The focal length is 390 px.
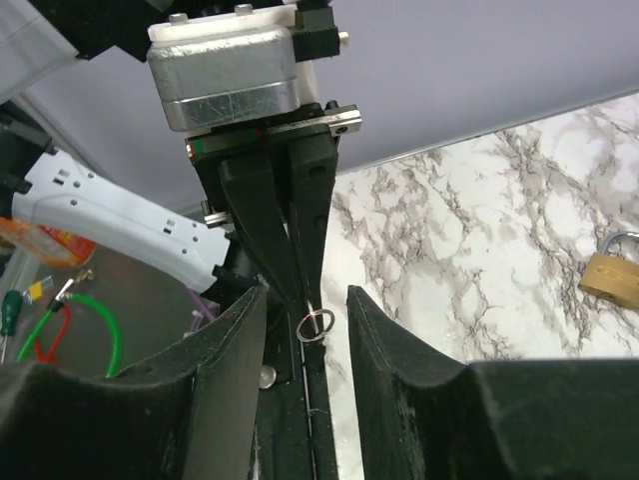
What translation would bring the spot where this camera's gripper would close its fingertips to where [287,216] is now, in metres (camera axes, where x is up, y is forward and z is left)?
(0.032, 0.047, 0.011)

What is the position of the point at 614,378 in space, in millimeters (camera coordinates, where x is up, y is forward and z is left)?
(-12, 33, -25)

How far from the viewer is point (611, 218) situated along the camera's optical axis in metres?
0.500

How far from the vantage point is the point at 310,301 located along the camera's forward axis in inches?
8.55

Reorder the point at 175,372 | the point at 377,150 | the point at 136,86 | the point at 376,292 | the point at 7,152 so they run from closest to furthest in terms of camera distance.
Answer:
the point at 175,372 → the point at 7,152 → the point at 376,292 → the point at 136,86 → the point at 377,150

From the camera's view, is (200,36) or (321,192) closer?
(200,36)

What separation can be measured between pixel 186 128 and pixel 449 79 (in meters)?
0.599

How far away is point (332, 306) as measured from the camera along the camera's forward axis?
1.746 ft

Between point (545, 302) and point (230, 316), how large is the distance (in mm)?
456

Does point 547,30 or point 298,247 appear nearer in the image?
point 298,247

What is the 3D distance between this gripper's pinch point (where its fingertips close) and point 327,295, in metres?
0.400

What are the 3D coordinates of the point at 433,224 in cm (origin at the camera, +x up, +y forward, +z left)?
(2.6, 56.9, -16.2)

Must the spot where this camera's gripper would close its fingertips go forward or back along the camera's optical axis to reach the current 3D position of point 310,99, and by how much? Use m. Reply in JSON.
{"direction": "forward", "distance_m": 0.019}

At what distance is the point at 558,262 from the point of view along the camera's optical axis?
0.484m

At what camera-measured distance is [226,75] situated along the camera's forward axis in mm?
111

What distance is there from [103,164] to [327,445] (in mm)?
569

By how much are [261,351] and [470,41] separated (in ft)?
1.978

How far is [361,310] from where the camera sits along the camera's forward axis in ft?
0.367

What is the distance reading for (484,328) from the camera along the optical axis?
461mm

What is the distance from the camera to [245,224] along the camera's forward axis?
183mm

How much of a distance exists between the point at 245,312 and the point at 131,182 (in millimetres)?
681

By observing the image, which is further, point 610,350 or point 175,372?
point 610,350

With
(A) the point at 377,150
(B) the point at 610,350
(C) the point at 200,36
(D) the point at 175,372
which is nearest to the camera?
(D) the point at 175,372

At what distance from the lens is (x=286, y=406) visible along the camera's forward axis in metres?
0.469

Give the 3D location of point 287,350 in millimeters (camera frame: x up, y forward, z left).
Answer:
(-140, 507, 45)

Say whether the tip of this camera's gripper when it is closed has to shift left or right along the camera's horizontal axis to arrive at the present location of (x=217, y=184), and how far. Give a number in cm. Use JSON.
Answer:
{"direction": "left", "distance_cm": 4.2}
